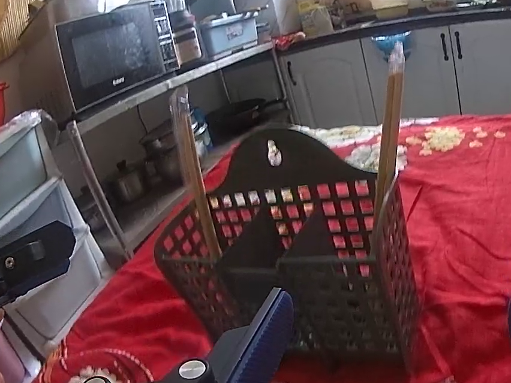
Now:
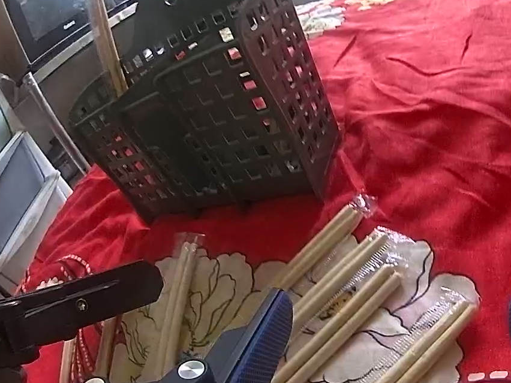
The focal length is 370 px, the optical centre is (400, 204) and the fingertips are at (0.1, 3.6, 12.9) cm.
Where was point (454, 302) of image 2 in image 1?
out of view
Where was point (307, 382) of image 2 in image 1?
out of view
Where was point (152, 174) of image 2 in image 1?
[241, 320]
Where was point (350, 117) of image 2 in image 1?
[432, 297]
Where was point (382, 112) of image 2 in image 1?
[462, 300]
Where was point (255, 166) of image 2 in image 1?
[349, 332]
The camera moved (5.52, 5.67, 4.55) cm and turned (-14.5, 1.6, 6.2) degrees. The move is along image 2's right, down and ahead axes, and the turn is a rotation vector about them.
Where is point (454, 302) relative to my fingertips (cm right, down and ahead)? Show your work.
Same point in image 1: out of view, so can't triangulate
Estimated depth ≈ 14.5 cm
Right of the camera ≈ 2.2 cm
Down from the camera ≈ 4.0 cm
From the fingertips = (right, down, depth) - fingertips = (2.2, 4.0, 14.5) - (0.1, 3.6, 12.9) = (2.1, 0.4, 1.6) cm
If I closed now, would that point be between the fingertips? maybe
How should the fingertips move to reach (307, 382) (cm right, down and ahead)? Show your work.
Same point in image 1: out of view, so can't triangulate
Estimated depth ≈ 13.7 cm
Right of the camera ≈ -3.8 cm
Down from the camera ≈ 7.4 cm
From the fingertips = (right, down, depth) - fingertips = (-3.8, 7.4, 13.7) - (0.1, 3.6, 12.9) = (-3.9, 3.8, 0.8) cm
If I closed now, would that point be between the fingertips? no
